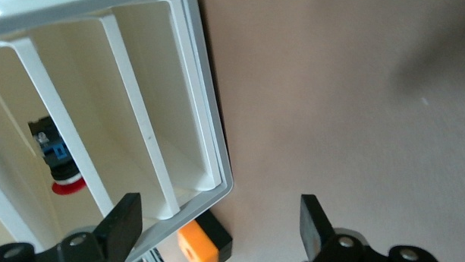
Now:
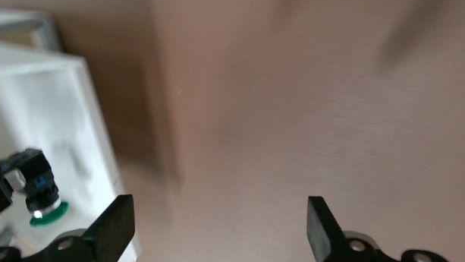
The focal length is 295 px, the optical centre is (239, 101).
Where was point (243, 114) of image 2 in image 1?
out of view
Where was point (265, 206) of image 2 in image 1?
out of view
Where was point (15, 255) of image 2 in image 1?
on the gripper
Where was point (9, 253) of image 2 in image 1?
on the gripper
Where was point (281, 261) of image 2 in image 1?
out of view
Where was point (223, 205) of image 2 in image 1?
out of view
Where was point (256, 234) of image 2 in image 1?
out of view
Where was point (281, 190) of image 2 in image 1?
out of view
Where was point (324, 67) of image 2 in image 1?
out of view
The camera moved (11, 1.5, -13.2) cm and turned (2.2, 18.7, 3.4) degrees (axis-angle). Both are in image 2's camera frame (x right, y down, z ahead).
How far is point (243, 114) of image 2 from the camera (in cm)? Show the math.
Match in image 1: out of view, so can't triangulate
Estimated depth ~ 28.5 cm
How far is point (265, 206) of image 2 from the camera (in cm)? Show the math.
Match in image 1: out of view, so can't triangulate
Estimated depth ~ 32.0 cm
